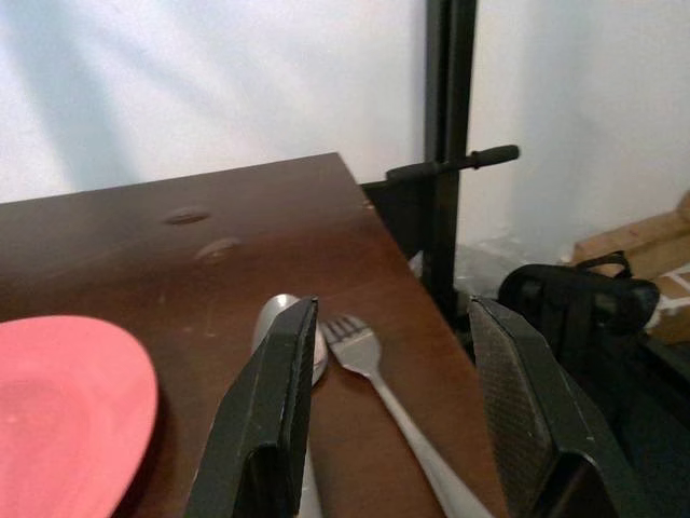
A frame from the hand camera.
* **the fork @ (377, 373) camera range (inches):** 9.3
* **direct distance the point at (33, 84)–the fork @ (377, 373) (inches):** 28.8
* **distance from camera to the point at (637, 311) (inches):** 31.8
* **the point at (326, 474) / the point at (120, 51) distance (inches):** 28.1
* **depth to the point at (41, 440) (inches):** 8.7
* **camera depth of the point at (326, 474) (inches):** 7.6
* **measured depth of the point at (33, 84) (inches):** 26.2
* **viewer distance to the point at (30, 440) (inches):** 8.7
